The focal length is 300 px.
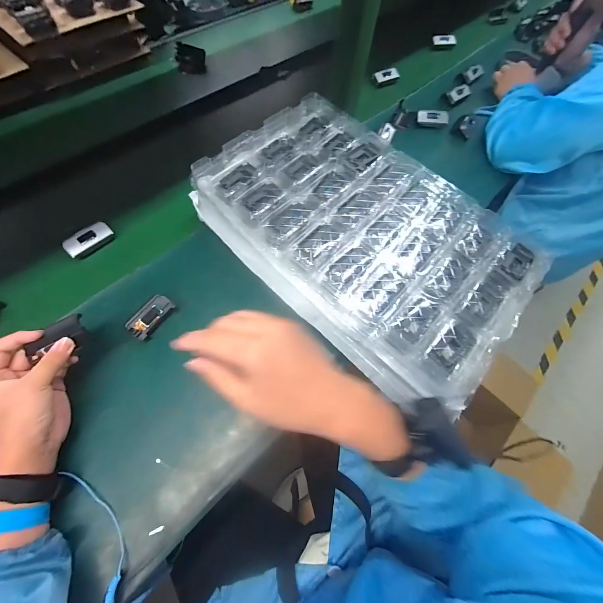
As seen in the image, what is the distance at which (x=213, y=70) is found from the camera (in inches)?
32.35

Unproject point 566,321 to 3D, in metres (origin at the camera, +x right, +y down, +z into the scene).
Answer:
(1.169, 0.088, 1.306)

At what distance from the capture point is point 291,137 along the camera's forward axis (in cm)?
53.9

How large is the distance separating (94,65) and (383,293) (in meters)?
0.96

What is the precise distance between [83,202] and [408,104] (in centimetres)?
77.0

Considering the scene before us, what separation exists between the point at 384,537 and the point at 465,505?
222 mm

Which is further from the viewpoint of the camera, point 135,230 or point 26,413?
point 135,230

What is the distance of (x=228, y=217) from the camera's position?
0.47 m

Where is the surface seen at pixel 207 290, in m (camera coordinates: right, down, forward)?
(-0.164, -0.019, 0.514)

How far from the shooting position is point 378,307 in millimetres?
415

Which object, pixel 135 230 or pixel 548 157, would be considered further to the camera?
pixel 548 157

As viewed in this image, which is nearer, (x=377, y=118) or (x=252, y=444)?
(x=252, y=444)

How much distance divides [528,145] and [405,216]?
1.170 ft

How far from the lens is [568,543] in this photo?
0.26m

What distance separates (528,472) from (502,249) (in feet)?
2.56

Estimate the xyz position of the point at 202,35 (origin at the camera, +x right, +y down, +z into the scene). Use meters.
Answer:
(-0.285, -0.763, 0.850)

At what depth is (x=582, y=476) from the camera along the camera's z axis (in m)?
1.06

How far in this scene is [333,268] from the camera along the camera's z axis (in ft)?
1.42

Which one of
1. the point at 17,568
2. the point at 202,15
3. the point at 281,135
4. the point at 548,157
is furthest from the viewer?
the point at 202,15

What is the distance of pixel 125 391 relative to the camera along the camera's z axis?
1.408 feet

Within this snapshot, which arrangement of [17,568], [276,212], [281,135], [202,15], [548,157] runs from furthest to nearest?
1. [202,15]
2. [548,157]
3. [281,135]
4. [276,212]
5. [17,568]

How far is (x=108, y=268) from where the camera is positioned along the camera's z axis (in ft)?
1.70

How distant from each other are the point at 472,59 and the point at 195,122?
2.686 ft
